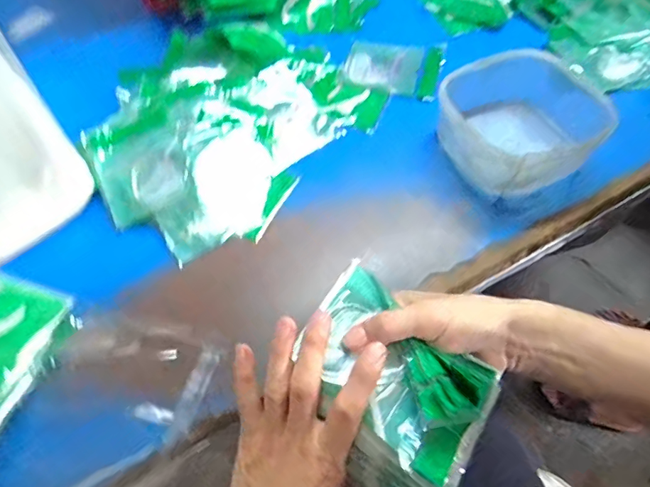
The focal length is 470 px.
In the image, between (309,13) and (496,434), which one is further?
(309,13)

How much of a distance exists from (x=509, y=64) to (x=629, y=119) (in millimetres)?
201

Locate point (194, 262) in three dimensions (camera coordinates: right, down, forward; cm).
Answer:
(-14.2, 2.0, 50.8)

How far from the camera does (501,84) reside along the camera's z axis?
0.608 m

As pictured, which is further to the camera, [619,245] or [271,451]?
[619,245]

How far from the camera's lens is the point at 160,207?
1.731ft

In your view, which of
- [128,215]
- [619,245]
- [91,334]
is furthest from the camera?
[619,245]

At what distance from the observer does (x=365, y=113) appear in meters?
0.616

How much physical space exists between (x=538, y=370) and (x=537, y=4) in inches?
23.71

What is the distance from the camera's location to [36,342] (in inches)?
17.40

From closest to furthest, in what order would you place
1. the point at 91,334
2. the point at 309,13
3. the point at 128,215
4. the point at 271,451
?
1. the point at 271,451
2. the point at 91,334
3. the point at 128,215
4. the point at 309,13

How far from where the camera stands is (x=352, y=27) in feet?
2.394

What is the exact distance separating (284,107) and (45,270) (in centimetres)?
33.9

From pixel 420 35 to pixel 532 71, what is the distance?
0.185 meters

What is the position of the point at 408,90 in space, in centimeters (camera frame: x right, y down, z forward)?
(11.0, -20.3, 63.5)

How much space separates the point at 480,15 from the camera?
763 mm

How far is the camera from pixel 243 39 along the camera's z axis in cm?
62.2

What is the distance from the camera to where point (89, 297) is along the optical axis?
48.4 centimetres

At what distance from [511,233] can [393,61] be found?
30.1 centimetres

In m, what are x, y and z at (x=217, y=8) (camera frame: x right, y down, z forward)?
(-0.150, -0.327, 0.655)

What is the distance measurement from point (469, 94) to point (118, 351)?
1.712 ft

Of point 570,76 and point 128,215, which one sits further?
point 570,76

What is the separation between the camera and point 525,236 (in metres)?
0.533
